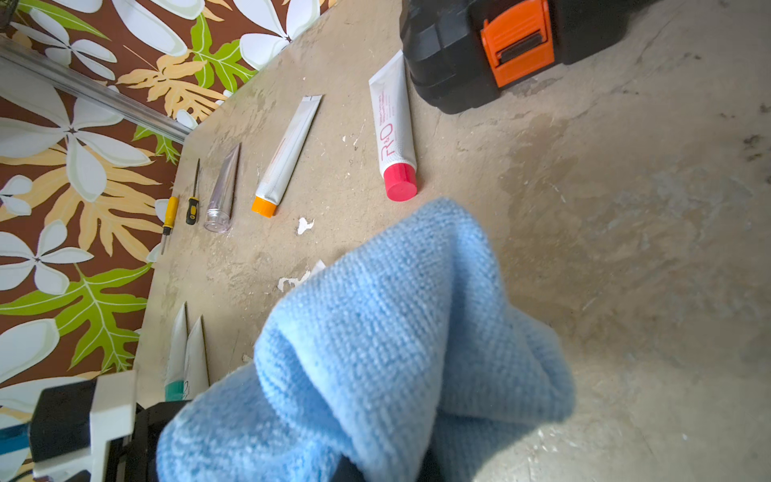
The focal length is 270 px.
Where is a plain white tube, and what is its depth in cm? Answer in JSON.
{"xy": [274, 181], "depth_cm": 36.0}
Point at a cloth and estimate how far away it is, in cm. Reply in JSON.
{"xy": [400, 358], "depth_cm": 6.4}
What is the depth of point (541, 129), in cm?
19.5
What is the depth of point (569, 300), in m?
0.17
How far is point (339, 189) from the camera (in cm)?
31.1
